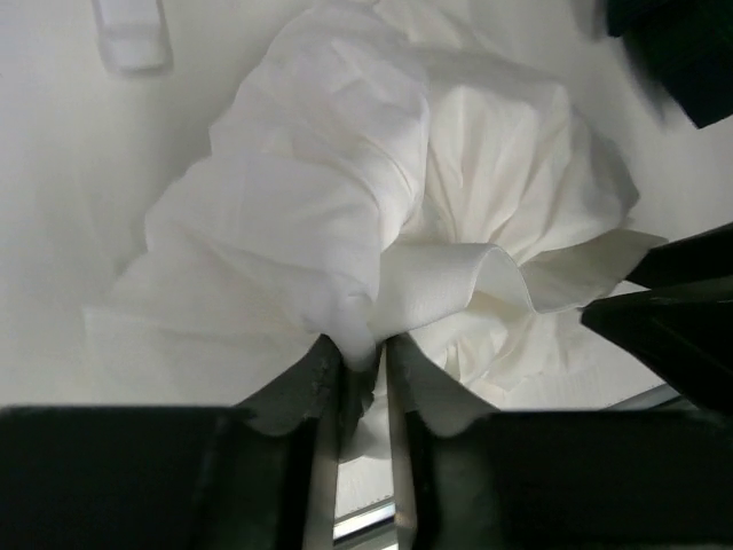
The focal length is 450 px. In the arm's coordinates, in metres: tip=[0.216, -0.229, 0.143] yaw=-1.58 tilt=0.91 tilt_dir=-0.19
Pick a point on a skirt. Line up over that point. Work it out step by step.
Skirt: at (322, 195)
Spot straight below the gripper: (364, 328)
Error right in the image ≈ -0.013 m
Error up in the image ≈ 0.045 m
Image right, in the arm's axes = (cos(yaw), sin(yaw)) = (cos(-1.58), sin(-1.58)) = (-0.009, -1.000)
Image up, in the arm's axes = (-sin(yaw), cos(yaw)) = (1.000, -0.009)
Move = error right * image right + error up * image up = -0.013 * (-0.009, -1.000) + 0.045 * (1.000, -0.009) = (0.045, 0.013) m
New position = tip + move = (0.216, -0.229) + (0.045, 0.013) = (0.261, -0.216) m
Distance to move = sqrt(0.045^2 + 0.013^2) = 0.047 m
Lined up already (within 0.02 m)? 0.047 >= 0.02, so no
